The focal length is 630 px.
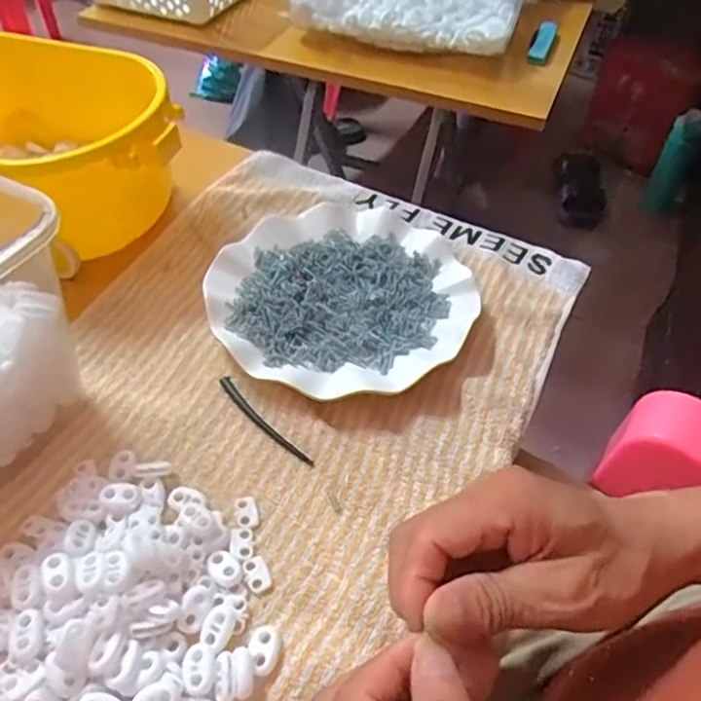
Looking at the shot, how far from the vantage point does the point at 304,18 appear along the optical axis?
2.433ft

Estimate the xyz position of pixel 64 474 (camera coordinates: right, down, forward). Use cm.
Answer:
(-16.9, 7.3, 37.2)

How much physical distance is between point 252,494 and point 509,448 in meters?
0.159

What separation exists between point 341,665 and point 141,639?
0.096 m

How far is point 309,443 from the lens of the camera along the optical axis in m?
0.383

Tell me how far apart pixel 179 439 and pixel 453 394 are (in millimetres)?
175

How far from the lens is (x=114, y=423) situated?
0.392 meters

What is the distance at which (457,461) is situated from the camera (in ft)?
1.238

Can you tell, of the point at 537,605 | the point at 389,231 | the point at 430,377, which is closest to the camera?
the point at 537,605

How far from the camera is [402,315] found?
441 mm

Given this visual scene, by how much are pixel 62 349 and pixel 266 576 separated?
6.73 inches

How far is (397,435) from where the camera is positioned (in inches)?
15.39

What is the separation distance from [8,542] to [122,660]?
9.9cm

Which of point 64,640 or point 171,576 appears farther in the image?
point 171,576

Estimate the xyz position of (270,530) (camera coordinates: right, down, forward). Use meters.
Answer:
(-0.045, 0.100, 0.350)

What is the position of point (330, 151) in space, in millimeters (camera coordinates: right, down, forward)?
(-42, -420, 1326)

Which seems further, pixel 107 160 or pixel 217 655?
pixel 107 160

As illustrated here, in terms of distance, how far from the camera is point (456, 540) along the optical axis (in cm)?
26.4

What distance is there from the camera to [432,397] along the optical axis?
0.407 metres

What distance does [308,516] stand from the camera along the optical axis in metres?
0.356

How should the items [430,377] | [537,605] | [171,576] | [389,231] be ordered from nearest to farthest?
[537,605], [171,576], [430,377], [389,231]

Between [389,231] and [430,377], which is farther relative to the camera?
[389,231]

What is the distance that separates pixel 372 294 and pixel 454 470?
0.144 m
